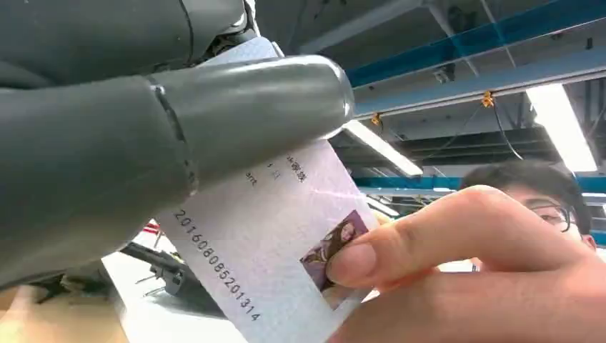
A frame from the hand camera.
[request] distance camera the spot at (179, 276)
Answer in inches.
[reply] 17.1 inches.
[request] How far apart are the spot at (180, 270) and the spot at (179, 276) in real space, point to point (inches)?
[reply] 0.3 inches.
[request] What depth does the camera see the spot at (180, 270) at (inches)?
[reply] 17.2 inches.
